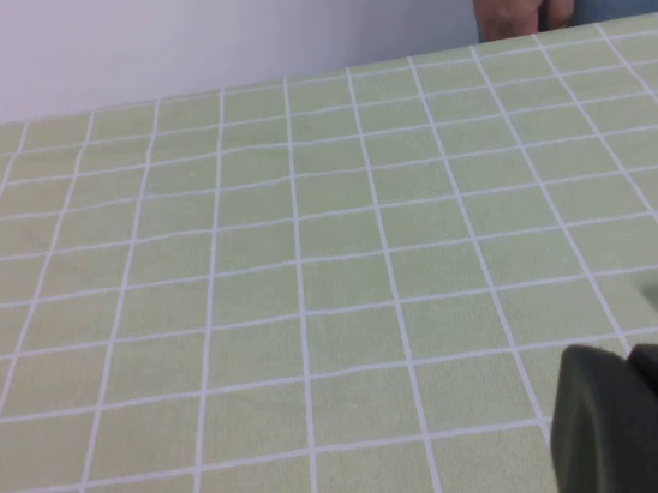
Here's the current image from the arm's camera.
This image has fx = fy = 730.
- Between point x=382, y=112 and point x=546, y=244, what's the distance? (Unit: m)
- 0.175 metres
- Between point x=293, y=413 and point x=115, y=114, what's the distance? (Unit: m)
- 0.326 metres
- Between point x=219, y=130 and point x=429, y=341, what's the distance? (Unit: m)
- 0.252 metres
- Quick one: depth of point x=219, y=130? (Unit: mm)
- 528 millimetres
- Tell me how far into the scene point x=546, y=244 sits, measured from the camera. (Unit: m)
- 0.395 metres
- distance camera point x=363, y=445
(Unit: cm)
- 31.5 centimetres
